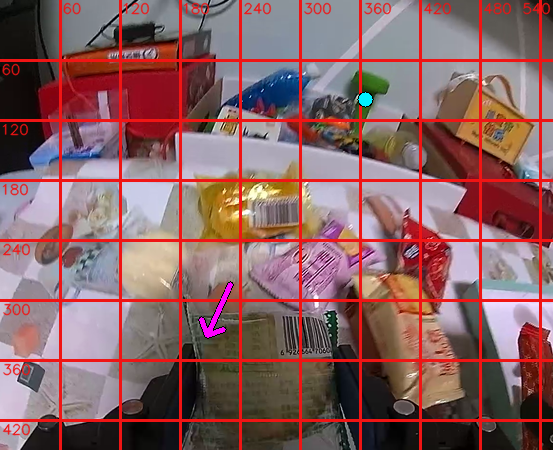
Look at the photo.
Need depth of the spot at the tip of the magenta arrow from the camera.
9.7 centimetres.

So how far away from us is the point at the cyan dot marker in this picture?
55.1 centimetres.

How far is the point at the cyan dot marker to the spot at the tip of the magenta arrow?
58.2 centimetres.

